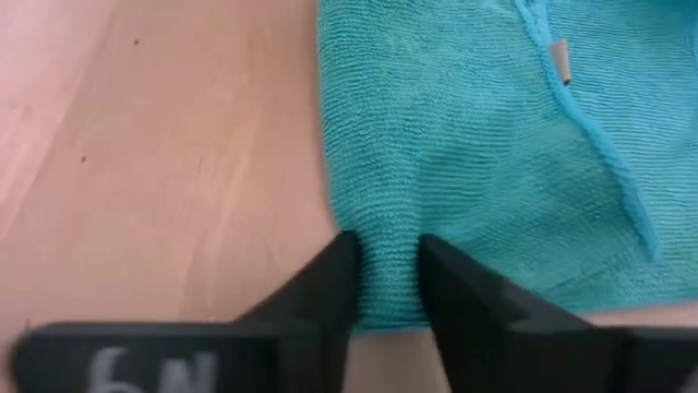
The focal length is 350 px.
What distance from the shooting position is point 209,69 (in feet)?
0.361

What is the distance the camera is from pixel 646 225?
0.408 feet

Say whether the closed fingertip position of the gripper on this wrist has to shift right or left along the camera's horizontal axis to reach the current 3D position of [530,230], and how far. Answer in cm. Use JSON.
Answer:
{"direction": "right", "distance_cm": 5.0}

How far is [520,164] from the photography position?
0.418 feet

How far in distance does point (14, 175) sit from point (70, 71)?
0.033 meters

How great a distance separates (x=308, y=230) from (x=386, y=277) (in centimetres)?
2.5

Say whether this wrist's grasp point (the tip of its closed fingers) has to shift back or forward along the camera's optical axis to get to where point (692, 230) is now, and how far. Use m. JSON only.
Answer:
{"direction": "forward", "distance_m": 0.023}

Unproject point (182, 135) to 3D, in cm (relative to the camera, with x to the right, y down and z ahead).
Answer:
(-4.7, -1.7, 10.0)

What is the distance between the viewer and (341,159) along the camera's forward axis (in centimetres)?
10.9

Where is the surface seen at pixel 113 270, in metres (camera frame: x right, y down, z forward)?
(-0.055, 0.017, 0.082)

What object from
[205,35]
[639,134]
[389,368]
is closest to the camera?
[389,368]

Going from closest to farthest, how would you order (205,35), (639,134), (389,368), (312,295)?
(312,295), (389,368), (205,35), (639,134)

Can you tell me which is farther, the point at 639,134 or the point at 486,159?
the point at 639,134

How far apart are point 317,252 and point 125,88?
0.073m

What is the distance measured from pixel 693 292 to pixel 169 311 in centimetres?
16.7

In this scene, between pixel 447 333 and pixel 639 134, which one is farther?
pixel 639 134

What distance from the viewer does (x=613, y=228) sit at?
0.403 feet

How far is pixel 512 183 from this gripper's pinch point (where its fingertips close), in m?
0.054

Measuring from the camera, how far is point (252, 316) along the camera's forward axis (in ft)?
0.202

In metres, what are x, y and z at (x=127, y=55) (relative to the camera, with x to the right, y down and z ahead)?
(-0.067, -0.043, 0.105)

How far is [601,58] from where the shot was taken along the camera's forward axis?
0.158m

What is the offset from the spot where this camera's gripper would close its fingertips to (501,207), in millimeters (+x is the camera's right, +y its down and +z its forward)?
(41, -15, 8)

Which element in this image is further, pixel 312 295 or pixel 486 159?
pixel 486 159

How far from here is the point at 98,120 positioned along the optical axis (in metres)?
0.096

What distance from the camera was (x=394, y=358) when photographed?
0.094 metres

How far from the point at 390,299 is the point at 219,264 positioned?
0.046 m

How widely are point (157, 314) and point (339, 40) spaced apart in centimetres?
10.1
